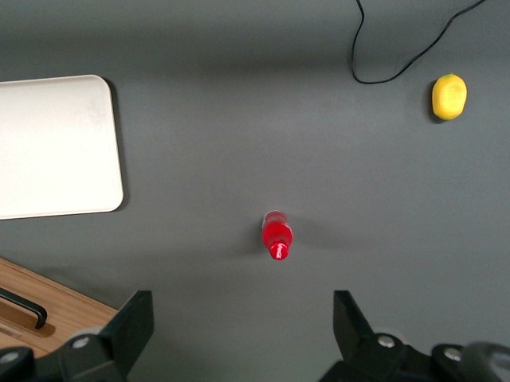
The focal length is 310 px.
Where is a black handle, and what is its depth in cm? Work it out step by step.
Location: (24, 305)
Edges: (8, 290), (44, 322)
Span in the image = √((44 − 8)² + (322 − 290)²) = 48 px
Real span ≈ 8.5 cm
Distance = focal length × real span / span in the image = 310 × 8.5 / 48 = 54.9 cm
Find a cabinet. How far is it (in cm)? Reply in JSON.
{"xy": [48, 305], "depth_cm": 56.9}
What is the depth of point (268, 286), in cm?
64.1
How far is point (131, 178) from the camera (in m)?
0.61
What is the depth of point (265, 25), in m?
0.58
